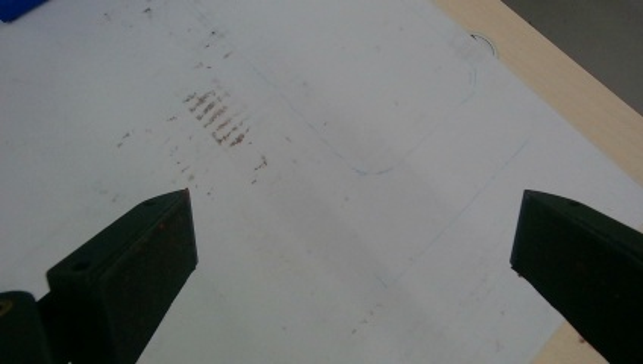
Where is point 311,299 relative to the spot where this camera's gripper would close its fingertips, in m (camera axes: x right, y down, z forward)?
(-0.017, 0.093, 0.164)

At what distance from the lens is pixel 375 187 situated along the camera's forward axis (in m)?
0.305

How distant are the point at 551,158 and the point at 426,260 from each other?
16.4 centimetres

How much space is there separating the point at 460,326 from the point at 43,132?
41.4 centimetres

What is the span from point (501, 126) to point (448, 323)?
0.196m

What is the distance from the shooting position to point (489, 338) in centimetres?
27.4

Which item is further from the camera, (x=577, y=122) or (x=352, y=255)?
(x=577, y=122)

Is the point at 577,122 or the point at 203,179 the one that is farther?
the point at 577,122

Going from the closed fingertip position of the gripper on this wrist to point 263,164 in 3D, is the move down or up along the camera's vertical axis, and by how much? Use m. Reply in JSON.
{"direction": "up", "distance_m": 0.022}

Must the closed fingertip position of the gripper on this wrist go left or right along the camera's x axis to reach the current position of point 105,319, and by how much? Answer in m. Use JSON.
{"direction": "left", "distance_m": 0.047}

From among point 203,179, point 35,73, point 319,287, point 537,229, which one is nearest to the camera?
point 537,229

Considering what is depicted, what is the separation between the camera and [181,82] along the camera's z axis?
32.6cm

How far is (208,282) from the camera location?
277 millimetres

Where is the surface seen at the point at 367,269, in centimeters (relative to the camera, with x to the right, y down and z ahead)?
(4.0, 7.6, 28.5)

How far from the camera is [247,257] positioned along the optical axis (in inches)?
11.18

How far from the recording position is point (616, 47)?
42.28 inches

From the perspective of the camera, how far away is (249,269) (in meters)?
0.281

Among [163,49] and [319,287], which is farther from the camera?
[163,49]

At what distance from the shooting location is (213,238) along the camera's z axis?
0.941 ft

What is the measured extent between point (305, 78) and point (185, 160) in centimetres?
14.1

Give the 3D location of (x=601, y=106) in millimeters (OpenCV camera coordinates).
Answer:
(295, -78, 344)

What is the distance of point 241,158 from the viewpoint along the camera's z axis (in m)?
0.307

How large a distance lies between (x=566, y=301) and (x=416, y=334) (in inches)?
8.72

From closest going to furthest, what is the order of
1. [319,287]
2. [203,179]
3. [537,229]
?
[537,229]
[319,287]
[203,179]

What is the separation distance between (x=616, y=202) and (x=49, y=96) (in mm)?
553

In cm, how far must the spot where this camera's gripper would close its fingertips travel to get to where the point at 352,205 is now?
18.9

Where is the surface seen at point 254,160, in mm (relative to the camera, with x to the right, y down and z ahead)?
(-62, -20, 307)
